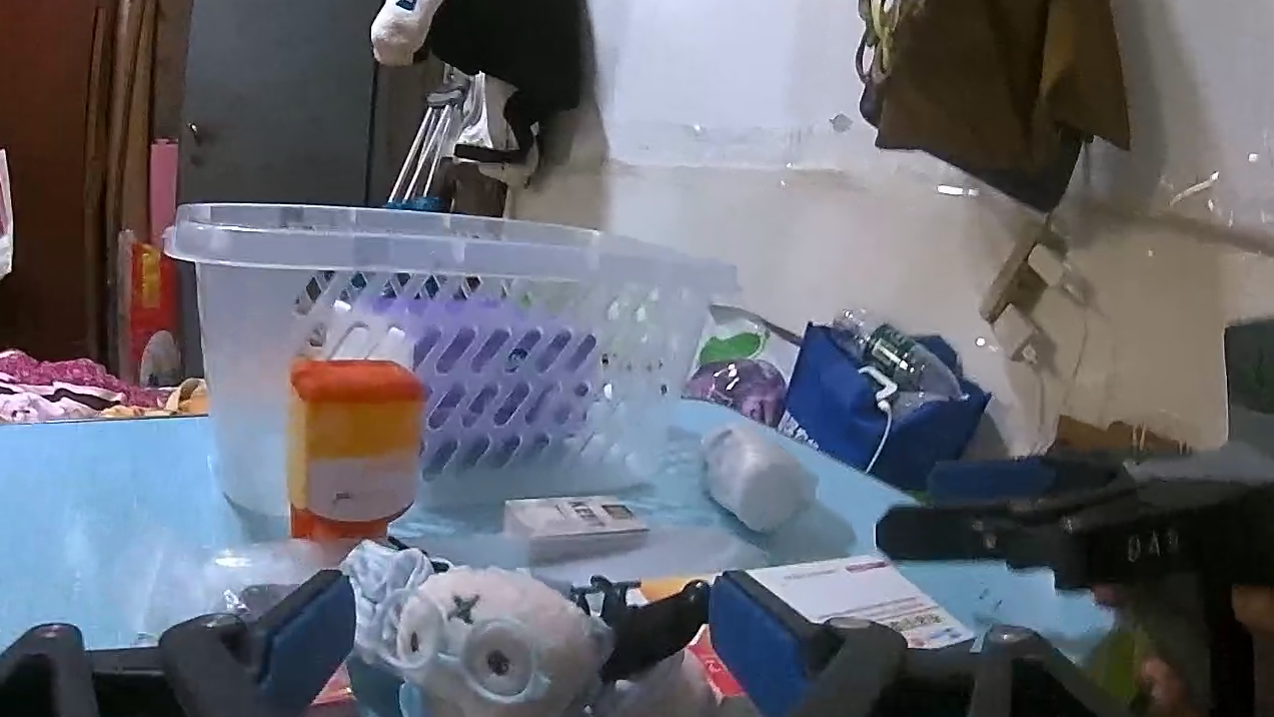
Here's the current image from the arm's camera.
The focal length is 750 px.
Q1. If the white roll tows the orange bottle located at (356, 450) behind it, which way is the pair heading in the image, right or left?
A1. right

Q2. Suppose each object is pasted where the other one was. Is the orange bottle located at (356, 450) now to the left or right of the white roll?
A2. right

